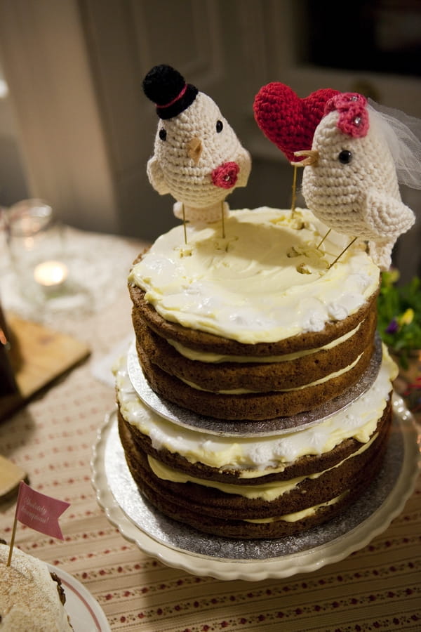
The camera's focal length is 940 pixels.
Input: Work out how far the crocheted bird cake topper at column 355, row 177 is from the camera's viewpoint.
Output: roughly 69.2 cm
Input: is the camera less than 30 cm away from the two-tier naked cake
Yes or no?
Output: no
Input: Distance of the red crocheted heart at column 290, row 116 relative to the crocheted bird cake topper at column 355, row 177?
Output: roughly 7.5 cm
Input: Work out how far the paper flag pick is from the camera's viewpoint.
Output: roughly 74.1 cm
